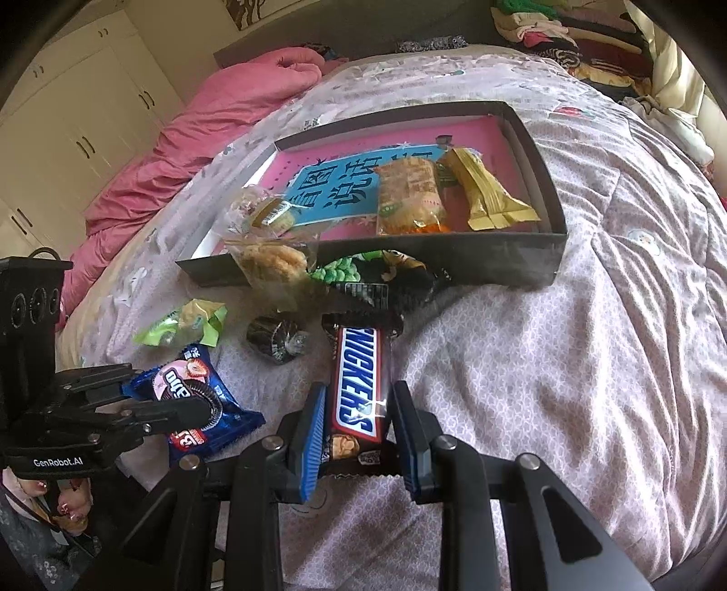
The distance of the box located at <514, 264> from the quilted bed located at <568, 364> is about 5.7 cm.
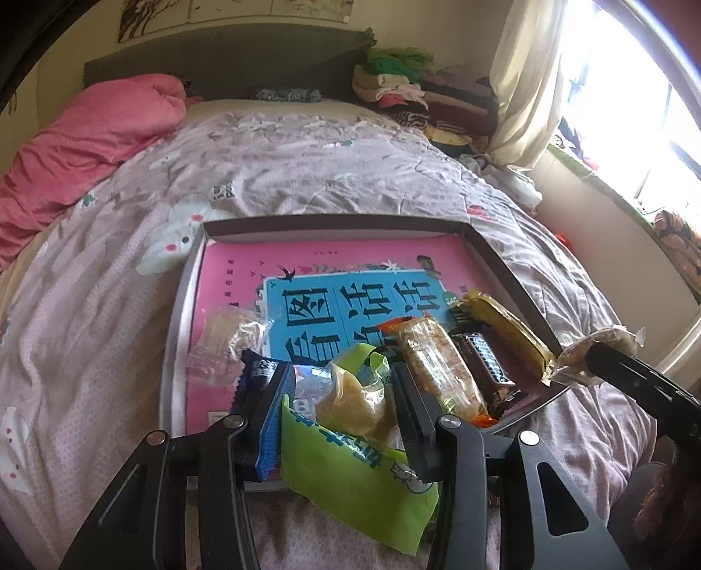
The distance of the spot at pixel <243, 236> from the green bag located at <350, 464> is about 22.6 cm.
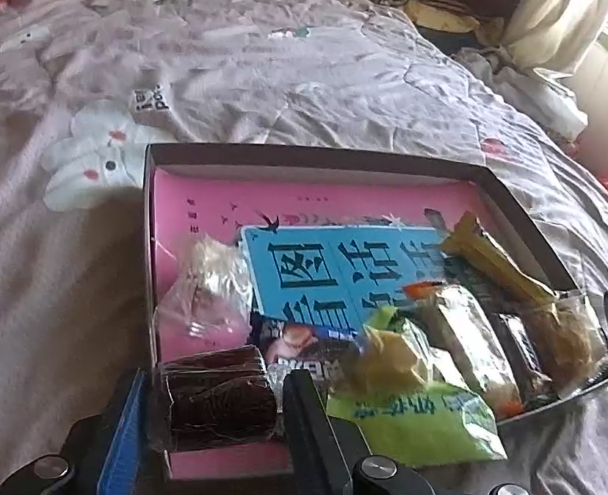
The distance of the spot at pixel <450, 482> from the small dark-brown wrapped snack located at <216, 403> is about 16.6 cm.
